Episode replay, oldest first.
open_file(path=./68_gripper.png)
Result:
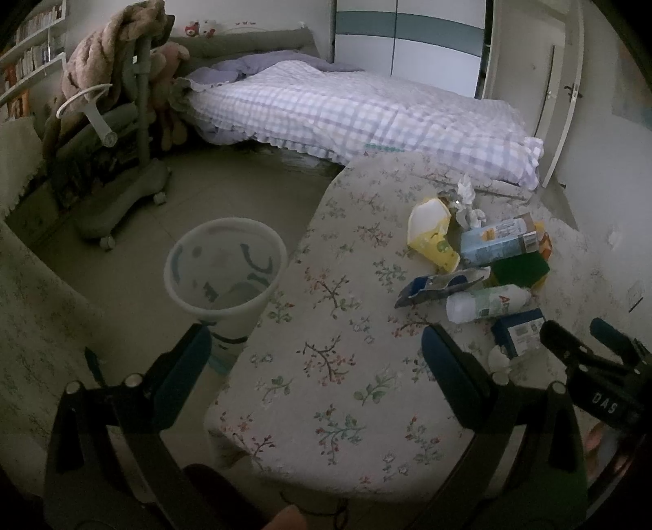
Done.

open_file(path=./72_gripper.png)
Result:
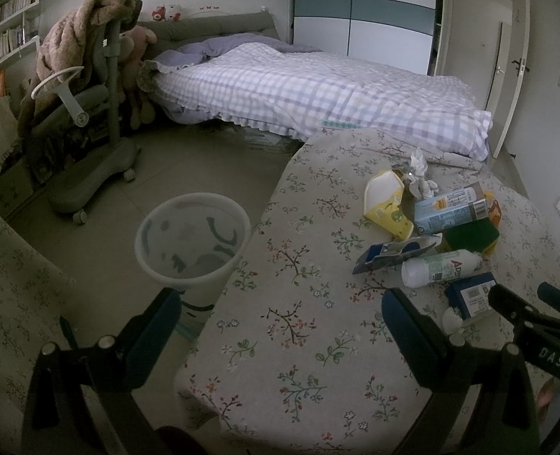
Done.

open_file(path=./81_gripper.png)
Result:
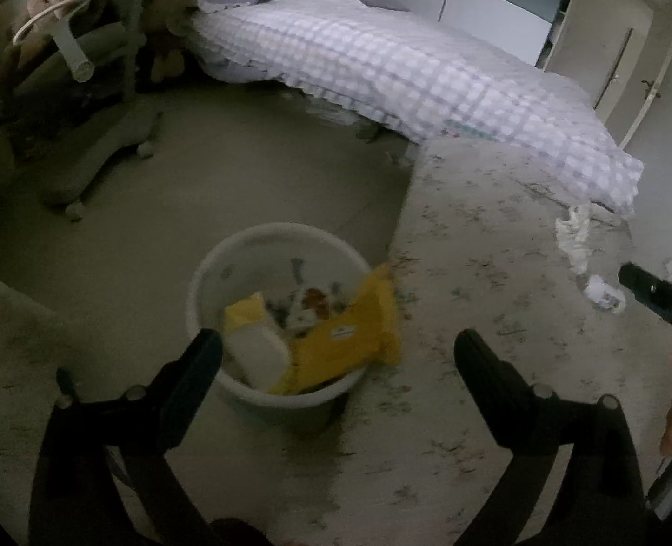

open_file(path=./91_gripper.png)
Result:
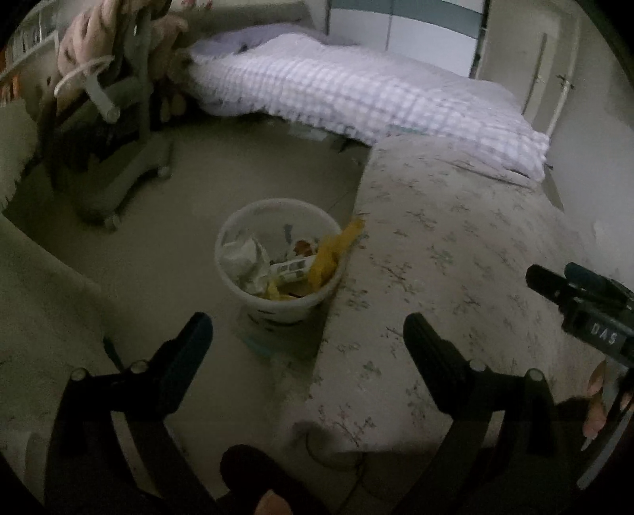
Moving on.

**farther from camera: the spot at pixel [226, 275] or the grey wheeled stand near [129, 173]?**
The grey wheeled stand near [129, 173] sits farther back.

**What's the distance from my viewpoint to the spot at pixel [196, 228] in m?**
Around 0.728 m.

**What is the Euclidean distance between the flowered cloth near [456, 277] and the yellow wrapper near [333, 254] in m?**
approx 0.175 m

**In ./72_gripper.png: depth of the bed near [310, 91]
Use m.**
Looks like 0.618 m.

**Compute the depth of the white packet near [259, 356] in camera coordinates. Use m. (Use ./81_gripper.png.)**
Maybe 0.262 m.

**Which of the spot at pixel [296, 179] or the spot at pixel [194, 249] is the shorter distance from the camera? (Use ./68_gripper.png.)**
That would be the spot at pixel [194, 249].

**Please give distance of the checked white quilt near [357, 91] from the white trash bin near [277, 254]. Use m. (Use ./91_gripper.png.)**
It comes to 0.512 m.

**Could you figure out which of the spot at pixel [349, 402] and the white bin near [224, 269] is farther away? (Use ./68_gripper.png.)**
The white bin near [224, 269], I'd say.

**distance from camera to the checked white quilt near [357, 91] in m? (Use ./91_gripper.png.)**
About 0.581 m from the camera.

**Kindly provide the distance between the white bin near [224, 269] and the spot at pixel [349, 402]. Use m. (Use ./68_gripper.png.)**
Best guess: 0.339 m.

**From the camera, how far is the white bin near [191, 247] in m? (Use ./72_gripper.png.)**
Roughly 0.459 m from the viewpoint.

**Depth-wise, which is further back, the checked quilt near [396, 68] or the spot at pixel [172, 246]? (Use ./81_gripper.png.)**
Probably the spot at pixel [172, 246].

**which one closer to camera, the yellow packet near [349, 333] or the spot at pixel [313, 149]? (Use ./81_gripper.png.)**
Looks like the yellow packet near [349, 333].

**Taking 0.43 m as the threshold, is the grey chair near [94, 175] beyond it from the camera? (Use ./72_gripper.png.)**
Yes.

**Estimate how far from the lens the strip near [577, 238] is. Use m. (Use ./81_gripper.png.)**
I'd say 0.285 m.

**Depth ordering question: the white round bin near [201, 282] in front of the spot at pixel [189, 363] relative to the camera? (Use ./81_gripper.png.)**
No.

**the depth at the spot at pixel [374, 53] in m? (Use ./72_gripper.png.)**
Close to 1.772 m.

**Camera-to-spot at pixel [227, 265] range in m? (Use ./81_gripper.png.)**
It's about 0.284 m away.

